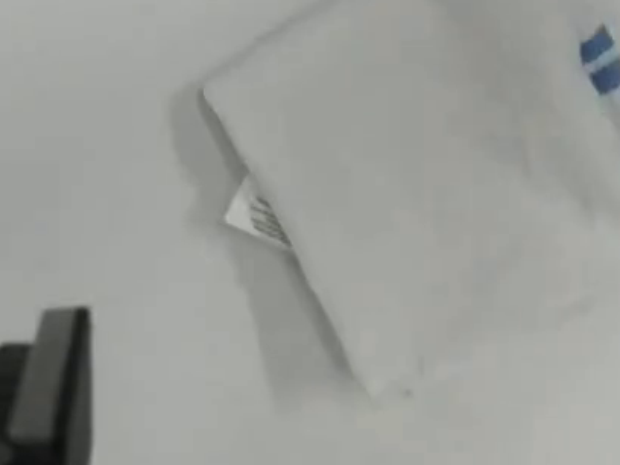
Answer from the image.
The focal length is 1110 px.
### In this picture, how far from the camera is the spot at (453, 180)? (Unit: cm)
about 49.7 cm

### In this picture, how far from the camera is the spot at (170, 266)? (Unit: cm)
about 49.9 cm

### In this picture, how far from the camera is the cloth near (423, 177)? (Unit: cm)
about 49.5 cm

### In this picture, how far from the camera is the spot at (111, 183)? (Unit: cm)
about 48.2 cm

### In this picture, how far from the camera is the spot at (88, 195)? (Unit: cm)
about 48.3 cm

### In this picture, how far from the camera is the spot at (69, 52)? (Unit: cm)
about 46.1 cm

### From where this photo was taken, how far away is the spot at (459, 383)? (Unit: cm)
about 53.9 cm

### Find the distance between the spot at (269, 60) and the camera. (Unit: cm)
about 47.0 cm

